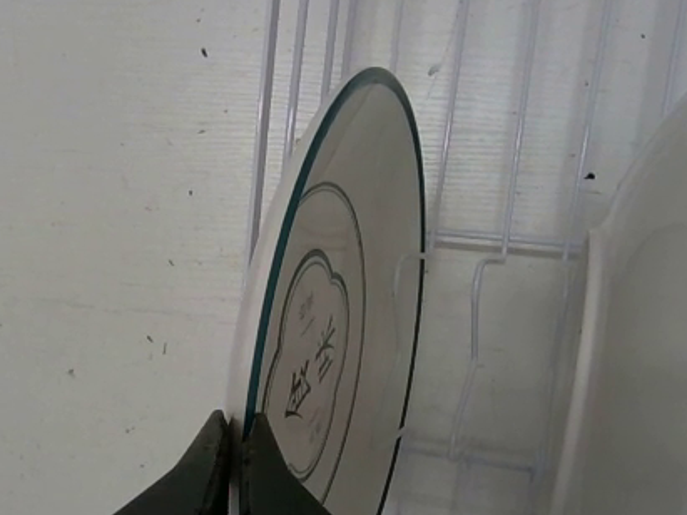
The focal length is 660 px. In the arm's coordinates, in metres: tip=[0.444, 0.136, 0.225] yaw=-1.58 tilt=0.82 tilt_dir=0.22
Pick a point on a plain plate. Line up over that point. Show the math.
Plain plate: pixel (652, 363)
Going straight down, the gripper lands at: (349, 351)
Gap right in the image ≈ 0.093 m
Gap up in the image ≈ 0.016 m
Image right, in the arm's axes = (cos(yaw), sin(yaw)) = (cos(-1.58), sin(-1.58)) = (-0.009, -1.000)
Image up, in the arm's axes = (-sin(yaw), cos(yaw)) = (1.000, -0.009)
Move = gap right × image right + gap up × image up = 0.093 × (-0.009, -1.000) + 0.016 × (1.000, -0.009) = (0.015, -0.093) m
Goal = tip + move = (0.444, 0.136) + (0.015, -0.093) = (0.459, 0.043) m
Distance to move = √(0.015² + (-0.093)²) = 0.094 m
Lined up to begin with (within 0.02 m)? 0.094 ≥ 0.02, so no
